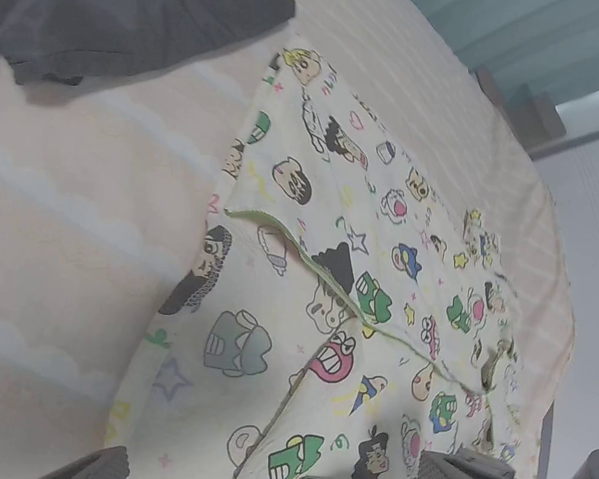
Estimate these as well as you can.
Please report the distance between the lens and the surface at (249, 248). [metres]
~0.198m
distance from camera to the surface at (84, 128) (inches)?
~6.3in
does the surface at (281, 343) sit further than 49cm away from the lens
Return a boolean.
false
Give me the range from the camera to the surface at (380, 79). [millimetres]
~449mm
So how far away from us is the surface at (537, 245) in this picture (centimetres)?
~67.9cm
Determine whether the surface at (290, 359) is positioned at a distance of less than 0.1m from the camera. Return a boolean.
false
